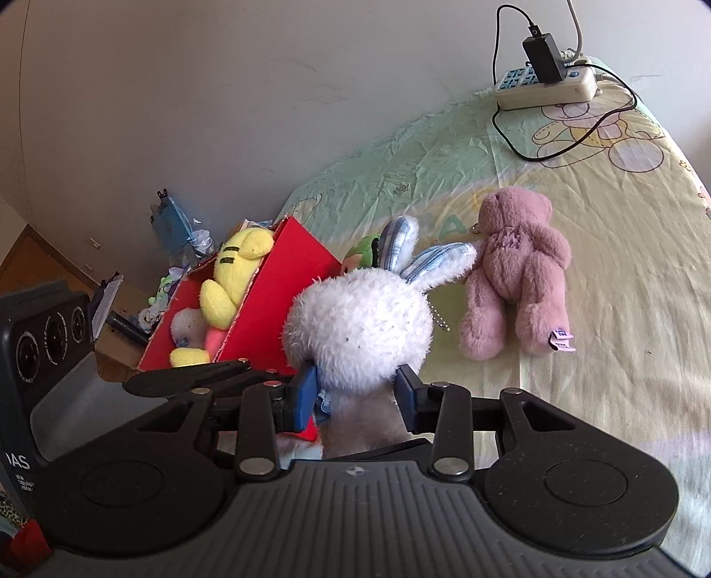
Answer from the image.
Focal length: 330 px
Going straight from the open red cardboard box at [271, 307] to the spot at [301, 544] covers 27 centimeters.
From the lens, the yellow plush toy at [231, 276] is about 29 centimeters away.
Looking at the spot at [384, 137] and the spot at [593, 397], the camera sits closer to the spot at [593, 397].
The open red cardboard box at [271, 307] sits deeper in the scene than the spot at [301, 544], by 26 centimeters.
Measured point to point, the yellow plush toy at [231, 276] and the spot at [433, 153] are 37 centimeters apart.
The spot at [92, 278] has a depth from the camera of 210 centimeters.
